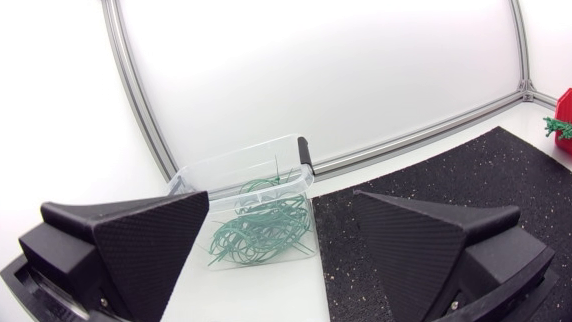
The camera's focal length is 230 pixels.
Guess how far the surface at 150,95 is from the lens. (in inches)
20.8in.

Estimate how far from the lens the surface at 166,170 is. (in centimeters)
58.2cm.

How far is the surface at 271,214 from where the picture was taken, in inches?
12.7in.

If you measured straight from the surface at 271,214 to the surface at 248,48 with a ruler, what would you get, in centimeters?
38.5cm.

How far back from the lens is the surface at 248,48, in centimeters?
48.5cm.

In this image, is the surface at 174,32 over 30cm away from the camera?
Yes.

